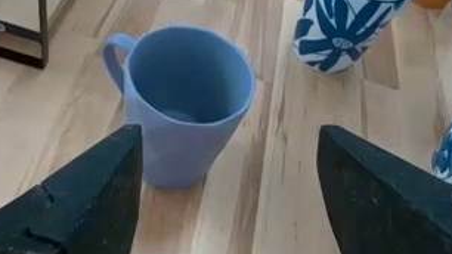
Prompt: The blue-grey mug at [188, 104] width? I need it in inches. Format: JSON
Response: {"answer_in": 3.7}

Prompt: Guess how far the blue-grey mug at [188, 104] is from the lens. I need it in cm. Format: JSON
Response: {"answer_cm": 39.3}

